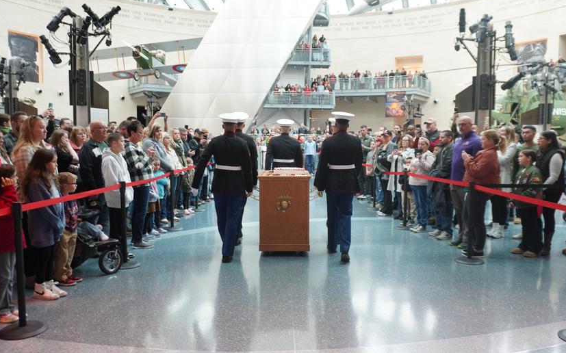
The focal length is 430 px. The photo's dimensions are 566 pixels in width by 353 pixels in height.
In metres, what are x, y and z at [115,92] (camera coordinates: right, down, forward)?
(-10.83, -5.46, 27.94)

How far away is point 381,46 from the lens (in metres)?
31.2

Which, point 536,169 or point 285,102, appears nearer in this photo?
point 536,169

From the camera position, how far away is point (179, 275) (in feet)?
14.3

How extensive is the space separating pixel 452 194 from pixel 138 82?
25.6m

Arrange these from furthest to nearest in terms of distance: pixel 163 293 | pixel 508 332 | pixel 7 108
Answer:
pixel 7 108, pixel 163 293, pixel 508 332

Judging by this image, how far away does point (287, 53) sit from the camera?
41.4 feet

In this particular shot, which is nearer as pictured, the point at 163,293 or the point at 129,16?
the point at 163,293

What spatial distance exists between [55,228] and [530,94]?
16003mm

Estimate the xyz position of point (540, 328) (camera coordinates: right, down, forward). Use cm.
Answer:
(188, 111, 311)

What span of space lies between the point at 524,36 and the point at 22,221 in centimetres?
2847

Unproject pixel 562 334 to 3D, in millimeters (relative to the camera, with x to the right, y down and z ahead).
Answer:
(1945, 1098, 2958)

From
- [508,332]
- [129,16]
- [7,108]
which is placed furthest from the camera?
[129,16]

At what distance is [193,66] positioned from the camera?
509 inches

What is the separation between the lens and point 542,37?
24330mm

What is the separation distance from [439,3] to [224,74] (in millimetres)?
22467

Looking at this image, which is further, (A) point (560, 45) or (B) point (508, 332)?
(A) point (560, 45)

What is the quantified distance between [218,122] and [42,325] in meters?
9.98

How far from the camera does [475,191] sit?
15.7ft

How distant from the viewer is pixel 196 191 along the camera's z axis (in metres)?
8.29

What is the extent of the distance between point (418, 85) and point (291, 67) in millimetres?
8319

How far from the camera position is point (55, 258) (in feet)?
13.2

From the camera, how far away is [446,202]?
6009 mm
